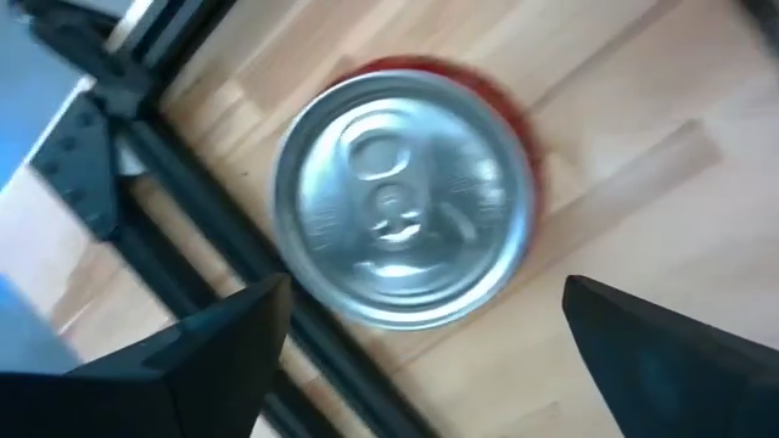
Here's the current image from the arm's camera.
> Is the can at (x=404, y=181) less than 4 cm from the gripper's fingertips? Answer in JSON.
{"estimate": false}
